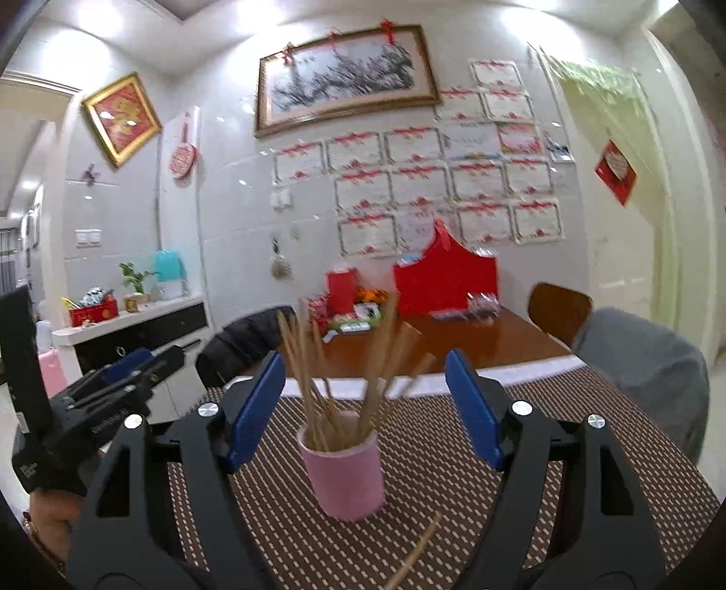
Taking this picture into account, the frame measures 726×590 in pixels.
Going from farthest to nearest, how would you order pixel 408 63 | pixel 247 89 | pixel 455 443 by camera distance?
pixel 247 89
pixel 408 63
pixel 455 443

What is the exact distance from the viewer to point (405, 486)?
0.889 ft

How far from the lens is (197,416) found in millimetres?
67

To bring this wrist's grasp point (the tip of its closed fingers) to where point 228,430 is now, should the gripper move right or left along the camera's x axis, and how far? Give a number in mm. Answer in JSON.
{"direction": "left", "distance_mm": 41}

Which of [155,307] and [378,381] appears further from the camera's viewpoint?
[155,307]

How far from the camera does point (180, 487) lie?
24.3 cm

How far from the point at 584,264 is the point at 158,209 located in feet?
8.245

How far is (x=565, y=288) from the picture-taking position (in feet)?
2.741

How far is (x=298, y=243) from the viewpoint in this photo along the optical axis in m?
1.335

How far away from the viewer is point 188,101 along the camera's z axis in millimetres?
1343

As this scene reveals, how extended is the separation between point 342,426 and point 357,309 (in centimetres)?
88.2

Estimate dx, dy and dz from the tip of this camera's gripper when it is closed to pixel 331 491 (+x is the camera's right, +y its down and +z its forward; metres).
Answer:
(-0.035, 0.175, 0.093)

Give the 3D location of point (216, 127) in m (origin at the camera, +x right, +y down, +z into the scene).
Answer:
(-0.886, -0.918, 1.332)

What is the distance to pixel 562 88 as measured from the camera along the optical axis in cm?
99.7

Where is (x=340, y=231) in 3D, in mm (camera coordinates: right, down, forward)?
(-113, -229, 1297)

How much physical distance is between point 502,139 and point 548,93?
48.9 centimetres

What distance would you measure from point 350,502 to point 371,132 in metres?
1.366

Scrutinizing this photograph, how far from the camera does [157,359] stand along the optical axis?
0.150 meters

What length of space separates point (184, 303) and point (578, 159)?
2238 mm

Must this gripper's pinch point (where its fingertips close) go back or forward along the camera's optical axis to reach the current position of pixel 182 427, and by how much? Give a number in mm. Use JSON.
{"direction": "back", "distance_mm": 67}

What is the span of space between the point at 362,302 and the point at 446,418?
0.820 meters

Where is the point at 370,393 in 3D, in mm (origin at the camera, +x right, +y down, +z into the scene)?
(6, 97, 229)

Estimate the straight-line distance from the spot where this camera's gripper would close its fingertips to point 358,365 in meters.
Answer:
0.579

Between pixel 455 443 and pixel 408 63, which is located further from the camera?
pixel 408 63

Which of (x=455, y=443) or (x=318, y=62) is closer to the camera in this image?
(x=455, y=443)

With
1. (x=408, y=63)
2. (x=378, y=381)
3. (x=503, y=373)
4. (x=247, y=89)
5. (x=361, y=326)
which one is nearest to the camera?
(x=378, y=381)

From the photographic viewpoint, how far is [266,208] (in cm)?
134.1
